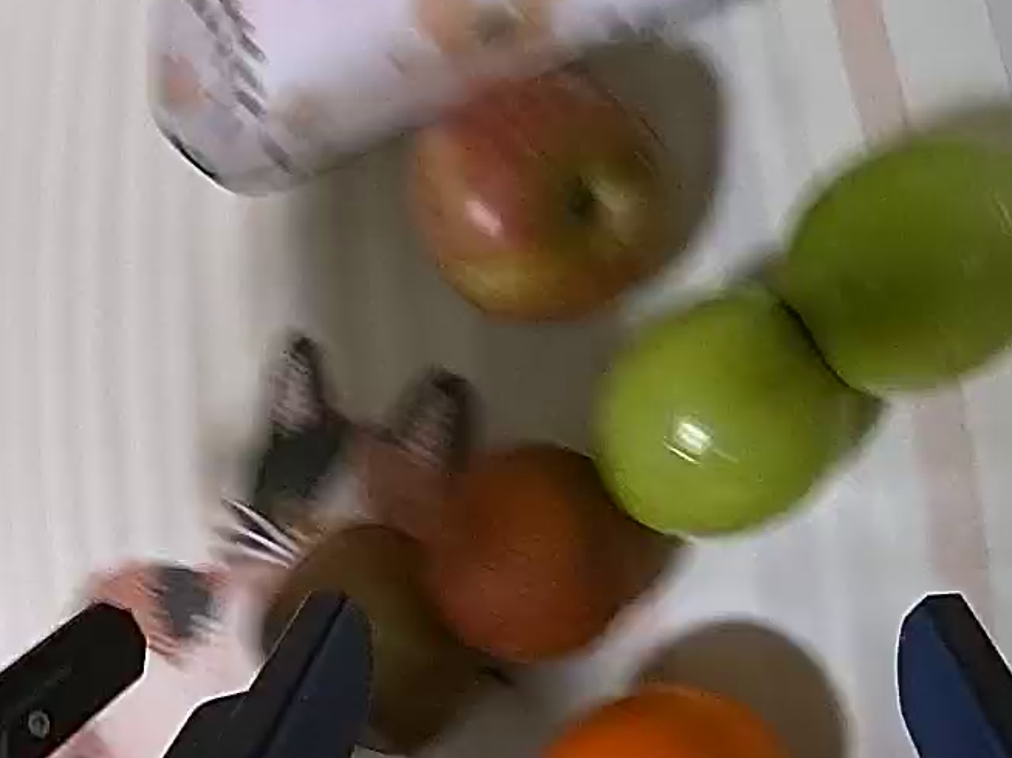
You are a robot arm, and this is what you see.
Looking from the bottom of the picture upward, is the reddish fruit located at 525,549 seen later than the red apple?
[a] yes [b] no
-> b
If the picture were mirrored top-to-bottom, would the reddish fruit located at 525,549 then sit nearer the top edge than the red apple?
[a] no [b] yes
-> b
